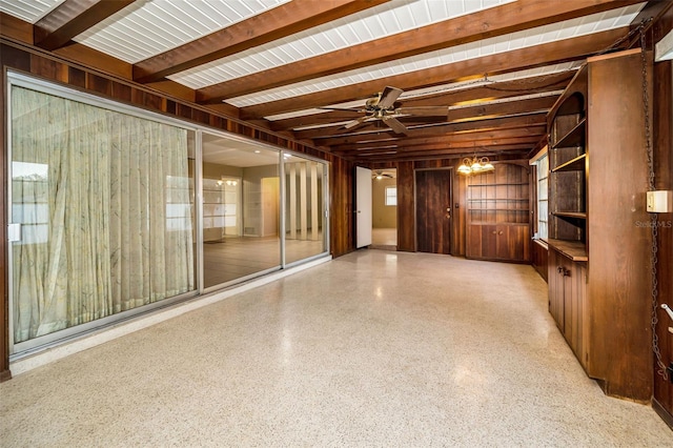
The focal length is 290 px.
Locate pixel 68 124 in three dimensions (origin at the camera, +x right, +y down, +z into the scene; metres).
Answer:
(-2.40, -0.89, 2.59)

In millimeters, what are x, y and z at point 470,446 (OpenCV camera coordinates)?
(705, 1170, 1523)

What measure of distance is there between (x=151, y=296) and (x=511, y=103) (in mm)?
5088

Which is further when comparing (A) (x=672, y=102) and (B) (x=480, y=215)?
(B) (x=480, y=215)

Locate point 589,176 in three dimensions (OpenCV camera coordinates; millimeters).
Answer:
(1734, -328, 1985)

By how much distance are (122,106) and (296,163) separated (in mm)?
3633

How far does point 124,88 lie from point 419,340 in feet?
12.7

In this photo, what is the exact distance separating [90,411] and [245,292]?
2.55m

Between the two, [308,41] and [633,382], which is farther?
[308,41]

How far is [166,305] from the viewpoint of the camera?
3.38 meters

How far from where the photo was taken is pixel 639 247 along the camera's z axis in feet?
6.16

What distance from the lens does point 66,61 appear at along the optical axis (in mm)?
2529

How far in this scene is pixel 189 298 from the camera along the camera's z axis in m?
3.66

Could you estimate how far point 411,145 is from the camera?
19.7ft

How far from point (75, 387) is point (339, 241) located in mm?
5681

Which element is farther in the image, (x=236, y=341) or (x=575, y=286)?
(x=236, y=341)

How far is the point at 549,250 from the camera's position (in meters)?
3.19

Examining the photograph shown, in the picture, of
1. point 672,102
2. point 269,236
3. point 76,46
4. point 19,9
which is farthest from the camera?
point 269,236

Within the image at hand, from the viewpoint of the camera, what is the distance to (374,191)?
14953 mm

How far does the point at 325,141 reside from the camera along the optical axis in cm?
608

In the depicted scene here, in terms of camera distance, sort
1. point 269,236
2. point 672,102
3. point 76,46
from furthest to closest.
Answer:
1. point 269,236
2. point 76,46
3. point 672,102

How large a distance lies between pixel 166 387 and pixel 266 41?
268cm

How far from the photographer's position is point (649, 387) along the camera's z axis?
6.10 feet
